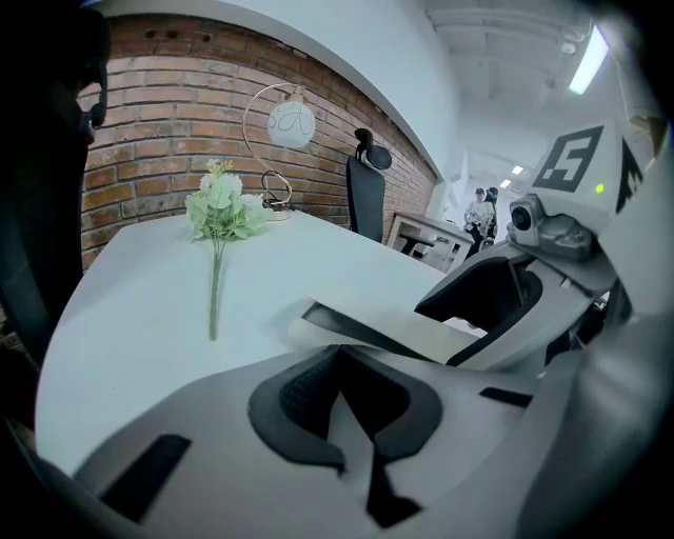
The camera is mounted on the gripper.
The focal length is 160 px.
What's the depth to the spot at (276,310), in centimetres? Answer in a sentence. It's 14.8 centimetres away.
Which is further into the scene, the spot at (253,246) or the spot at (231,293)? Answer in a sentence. The spot at (253,246) is further away.
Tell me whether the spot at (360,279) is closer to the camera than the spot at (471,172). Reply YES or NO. YES
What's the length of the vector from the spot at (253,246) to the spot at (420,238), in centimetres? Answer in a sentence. I'd say 105.3 centimetres.
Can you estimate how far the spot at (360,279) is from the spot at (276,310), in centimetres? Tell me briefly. Roughly 12.7 centimetres.
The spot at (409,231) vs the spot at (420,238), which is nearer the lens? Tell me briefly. Going with the spot at (420,238).
